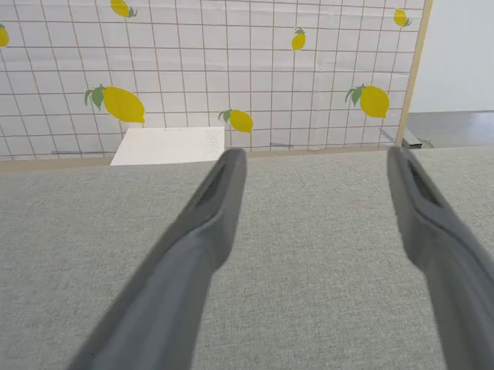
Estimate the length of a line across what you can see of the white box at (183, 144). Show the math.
Actual span ≈ 22.2 cm
Endpoints: (119, 146), (225, 144)
Apparent span = sqrt((225 - 119)^2 + (146 - 144)^2) = 106 px
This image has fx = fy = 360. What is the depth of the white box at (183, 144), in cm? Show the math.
Depth = focal length * actual span / apparent span = 360 * 22.2 / 106 = 75.4 cm
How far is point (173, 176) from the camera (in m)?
0.34
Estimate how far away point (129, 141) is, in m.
0.79
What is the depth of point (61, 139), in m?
0.81
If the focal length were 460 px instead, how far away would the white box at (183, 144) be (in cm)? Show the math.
Depth = focal length * actual span / apparent span = 460 * 22.2 / 106 = 96.3 cm
